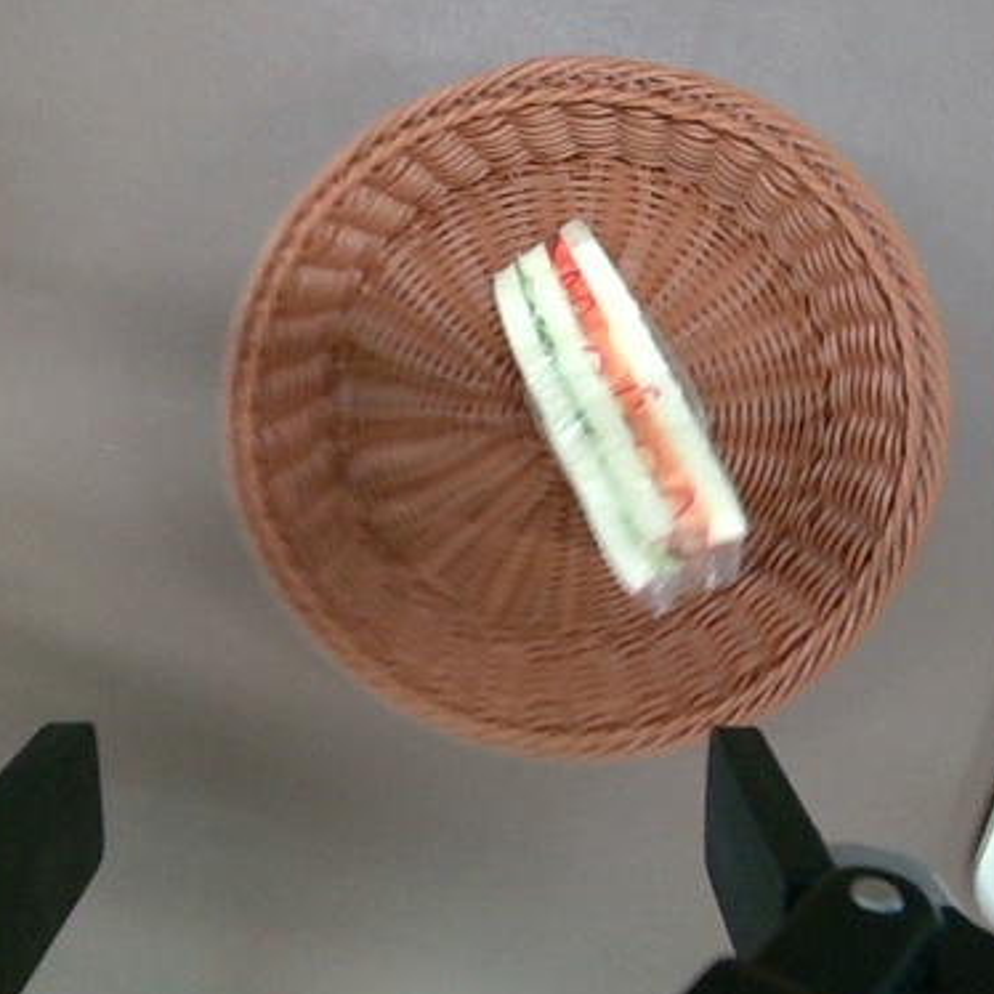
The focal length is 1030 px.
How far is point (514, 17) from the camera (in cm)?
43.6
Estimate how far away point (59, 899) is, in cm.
13.3
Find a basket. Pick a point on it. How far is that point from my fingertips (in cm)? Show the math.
Where the fingertips would meet: pixel (411, 740), depth ≈ 16.3 cm
Basket: pixel (349, 559), depth ≈ 47.0 cm
Ahead = object depth - fingertip depth = 47.0 - 16.3 = 30.7 cm
Right of the fingertips ≈ -5.1 cm
Down from the fingertips ≈ 1.6 cm
Total distance = sqrt(ahead^2 + right^2 + down^2) = sqrt(30.7^2 + (-5.1)^2 + 1.6^2) = 31.2 cm
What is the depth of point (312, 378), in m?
0.455
